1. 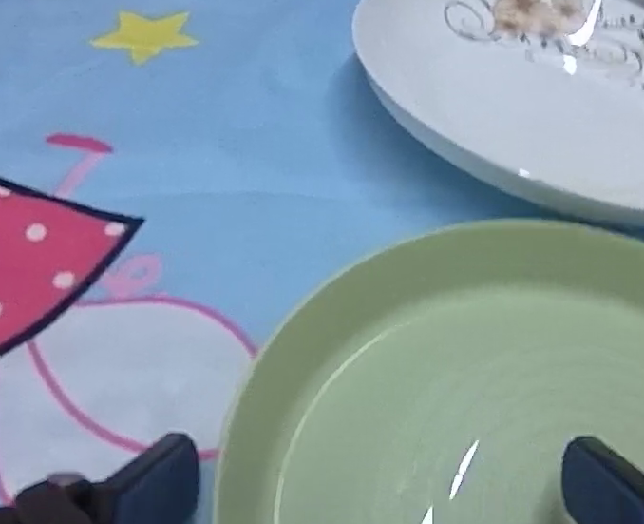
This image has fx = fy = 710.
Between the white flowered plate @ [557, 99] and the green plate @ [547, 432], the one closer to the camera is the green plate.
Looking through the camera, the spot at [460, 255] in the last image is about 18.3 centimetres away.
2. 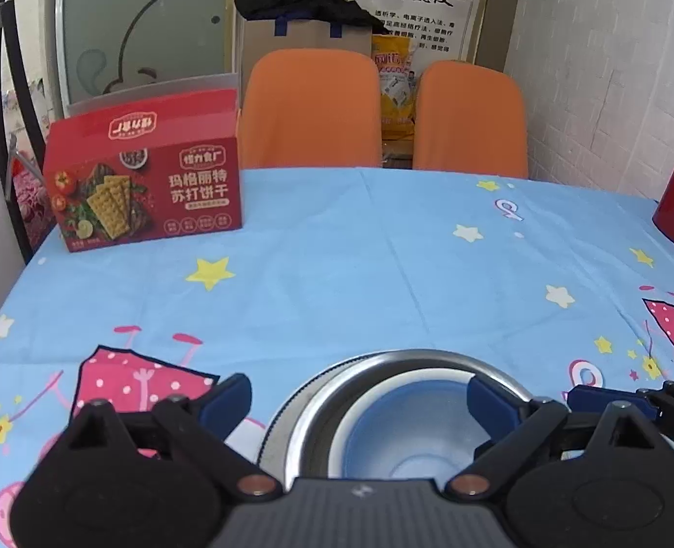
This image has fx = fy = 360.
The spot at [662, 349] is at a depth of 27.2 centimetres.
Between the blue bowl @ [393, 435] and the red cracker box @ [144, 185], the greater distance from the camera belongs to the red cracker box.
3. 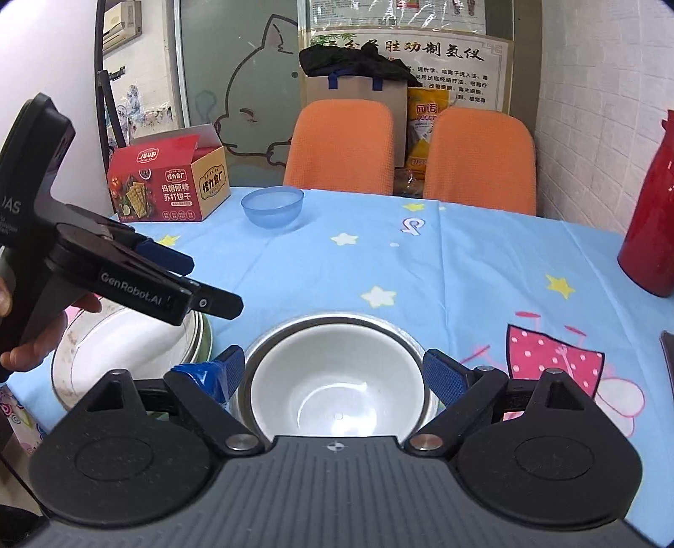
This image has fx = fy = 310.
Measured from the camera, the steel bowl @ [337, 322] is 25.0 centimetres away.
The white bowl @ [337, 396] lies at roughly 23.8 centimetres from the camera.
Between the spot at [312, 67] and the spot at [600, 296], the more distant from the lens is the spot at [312, 67].
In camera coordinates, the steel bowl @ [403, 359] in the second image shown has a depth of 19.1 centimetres.
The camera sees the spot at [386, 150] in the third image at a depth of 89.4 centimetres.
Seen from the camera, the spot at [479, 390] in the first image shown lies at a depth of 16.8 centimetres.
